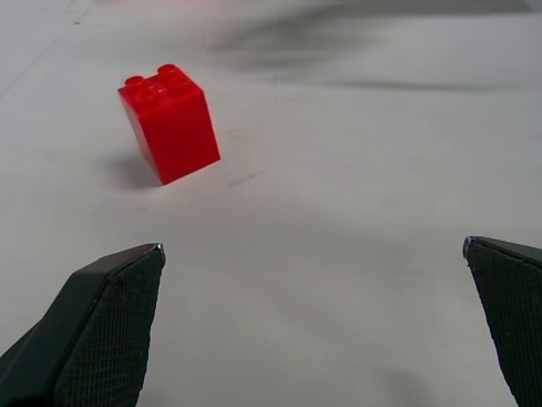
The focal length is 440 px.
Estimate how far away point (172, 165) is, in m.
0.202
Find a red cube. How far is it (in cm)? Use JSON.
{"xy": [164, 103], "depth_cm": 18.6}
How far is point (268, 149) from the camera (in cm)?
21.6
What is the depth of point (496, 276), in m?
0.089
